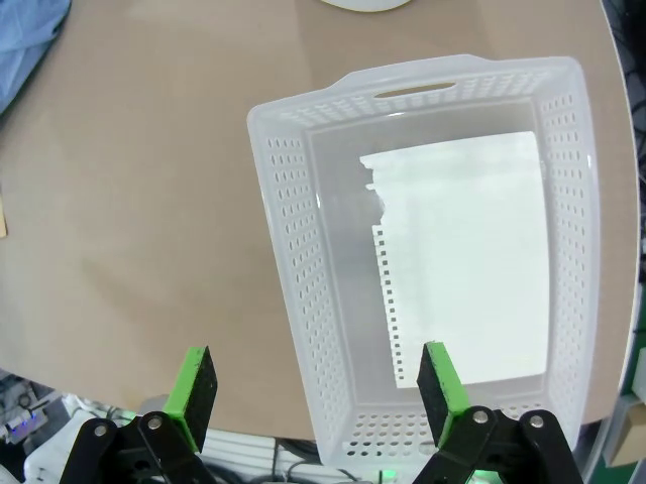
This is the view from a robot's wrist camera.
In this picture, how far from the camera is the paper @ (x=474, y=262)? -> 0.277 meters
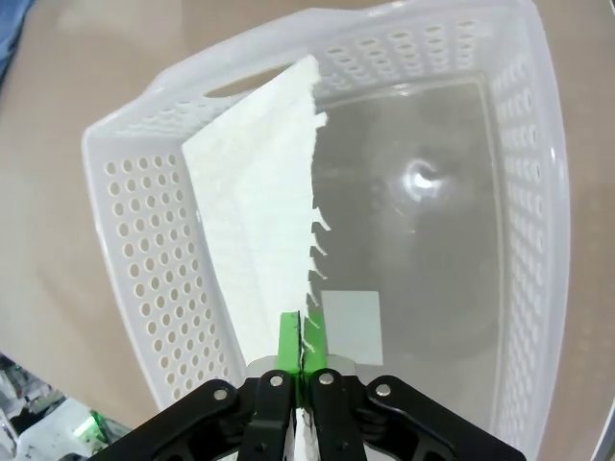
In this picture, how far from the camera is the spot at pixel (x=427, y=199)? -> 0.172 meters
